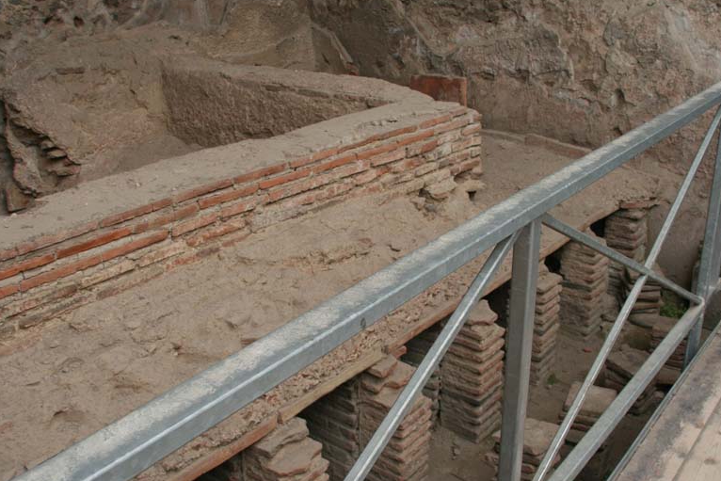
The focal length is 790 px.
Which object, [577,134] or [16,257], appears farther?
[577,134]

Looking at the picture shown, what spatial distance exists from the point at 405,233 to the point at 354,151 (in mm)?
545

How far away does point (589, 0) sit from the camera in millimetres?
6445

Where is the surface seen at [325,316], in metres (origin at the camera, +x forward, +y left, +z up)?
(1.03, 0.05, -0.10)

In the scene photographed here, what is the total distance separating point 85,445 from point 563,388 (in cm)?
476

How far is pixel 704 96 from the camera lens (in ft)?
6.94

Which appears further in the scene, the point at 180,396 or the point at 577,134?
the point at 577,134

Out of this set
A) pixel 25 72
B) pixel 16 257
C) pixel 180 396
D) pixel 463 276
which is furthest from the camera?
pixel 25 72

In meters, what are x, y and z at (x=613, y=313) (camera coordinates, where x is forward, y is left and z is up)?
(5.96, -1.93, -0.56)

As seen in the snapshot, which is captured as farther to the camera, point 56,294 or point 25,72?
point 25,72

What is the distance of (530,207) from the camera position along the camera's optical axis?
1.39 metres

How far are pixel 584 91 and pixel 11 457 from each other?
530cm

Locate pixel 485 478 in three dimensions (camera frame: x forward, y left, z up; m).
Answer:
(4.36, -0.70, -1.34)

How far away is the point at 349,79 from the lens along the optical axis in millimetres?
5552

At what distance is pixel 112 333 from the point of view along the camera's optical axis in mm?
3416

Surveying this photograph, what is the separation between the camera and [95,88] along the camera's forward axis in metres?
6.20

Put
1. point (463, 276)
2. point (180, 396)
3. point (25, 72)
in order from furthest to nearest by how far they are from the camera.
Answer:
1. point (25, 72)
2. point (463, 276)
3. point (180, 396)

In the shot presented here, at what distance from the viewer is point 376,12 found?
7.75 meters

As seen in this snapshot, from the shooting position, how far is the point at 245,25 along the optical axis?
7625 millimetres

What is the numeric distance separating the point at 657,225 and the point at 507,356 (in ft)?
17.1

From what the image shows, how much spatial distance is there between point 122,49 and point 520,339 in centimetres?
572

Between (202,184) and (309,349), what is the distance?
287 centimetres

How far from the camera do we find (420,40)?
24.6ft
